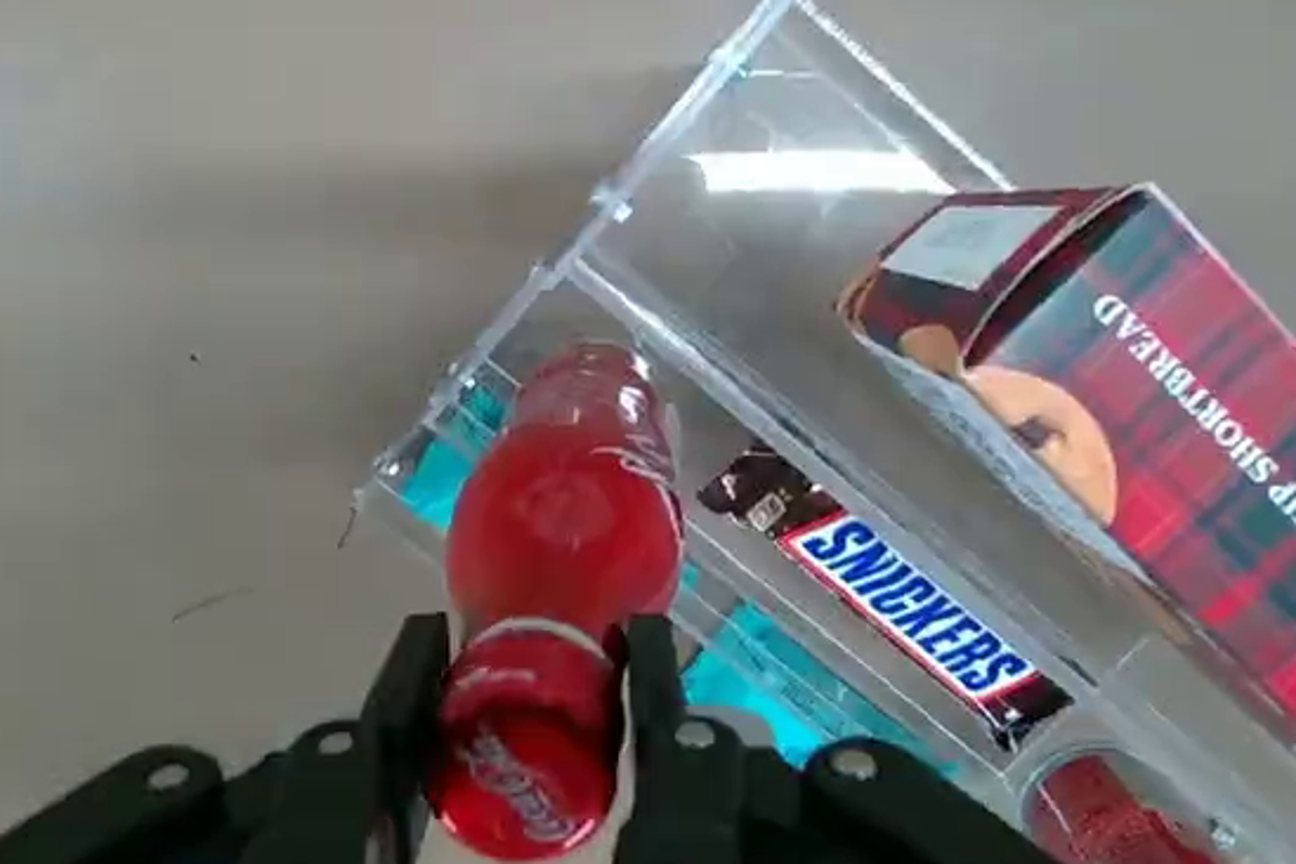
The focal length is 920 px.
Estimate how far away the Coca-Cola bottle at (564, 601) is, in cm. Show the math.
Actual size ≈ 4.1 cm
Endpoints: (452, 596), (669, 607)
Size in pixels = √((669 - 452)² + (607 - 596)²) = 217 px
Depth = focal length · actual size / size in pixels = 920 · 4.1 / 217 = 17.4 cm
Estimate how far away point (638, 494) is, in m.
0.18
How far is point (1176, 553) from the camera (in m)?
0.14
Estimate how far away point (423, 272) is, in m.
0.37
